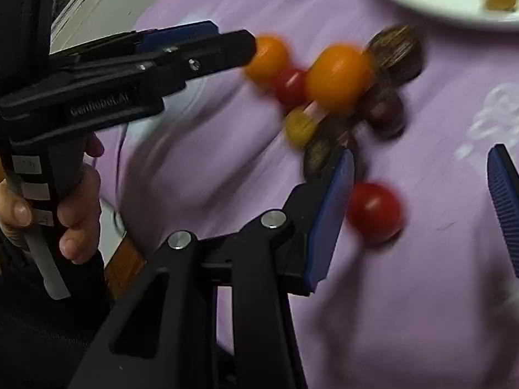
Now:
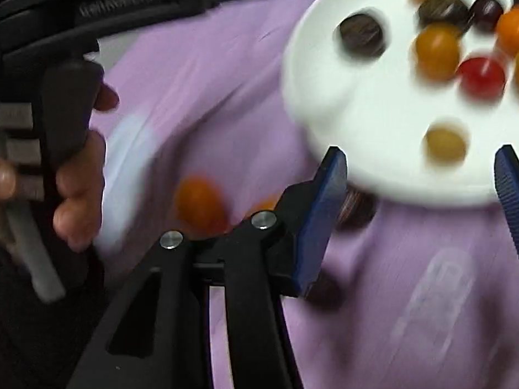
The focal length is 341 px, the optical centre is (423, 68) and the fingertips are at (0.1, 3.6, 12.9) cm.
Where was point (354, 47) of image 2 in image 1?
out of view
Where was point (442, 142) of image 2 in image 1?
out of view
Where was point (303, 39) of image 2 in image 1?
out of view
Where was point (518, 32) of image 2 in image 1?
out of view
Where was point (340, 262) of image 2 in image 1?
[405, 99]
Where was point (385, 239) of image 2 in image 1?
[448, 74]
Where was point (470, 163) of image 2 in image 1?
out of view
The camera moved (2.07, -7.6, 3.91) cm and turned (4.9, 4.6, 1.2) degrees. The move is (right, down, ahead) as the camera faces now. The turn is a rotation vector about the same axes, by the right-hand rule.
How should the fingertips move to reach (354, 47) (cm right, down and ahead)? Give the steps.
Same point in image 1: out of view, so can't triangulate
Estimated depth ~ 25.0 cm
Right of the camera = (x - centre x) * depth / focal length = (354 - 423) * 25.0 / 341 = -5.1 cm
Down from the camera = (y - centre y) * depth / focal length = (47 - 68) * 25.0 / 341 = -1.5 cm
From the fingertips = (right, down, depth) - fingertips = (-5.1, -1.5, 25.0) - (0.1, 3.6, 12.9) = (-5.2, -5.1, 12.1) cm
Would the fingertips close on that exact spot? no
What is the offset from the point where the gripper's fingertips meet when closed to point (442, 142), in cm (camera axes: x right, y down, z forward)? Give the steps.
Same point in image 1: out of view, so can't triangulate
Estimated depth ~ 18.5 cm
Right of the camera = (x - centre x) * depth / focal length = (442 - 423) * 18.5 / 341 = 1.0 cm
Down from the camera = (y - centre y) * depth / focal length = (142 - 68) * 18.5 / 341 = 4.0 cm
From the fingertips = (right, down, depth) - fingertips = (1.0, 4.0, 18.5) - (0.1, 3.6, 12.9) = (0.9, 0.4, 5.6) cm
Would the fingertips close on that exact spot? no
